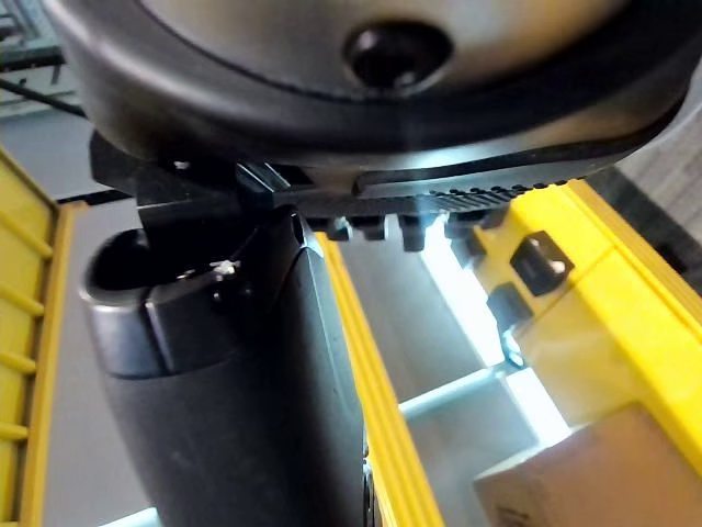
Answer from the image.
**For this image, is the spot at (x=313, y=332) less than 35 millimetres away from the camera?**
No

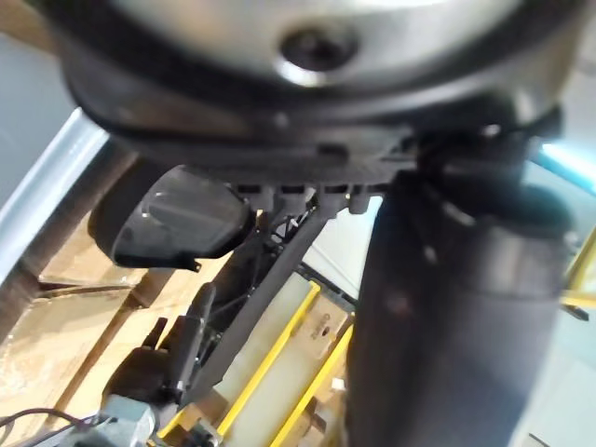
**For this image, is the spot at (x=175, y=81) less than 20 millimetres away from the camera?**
No

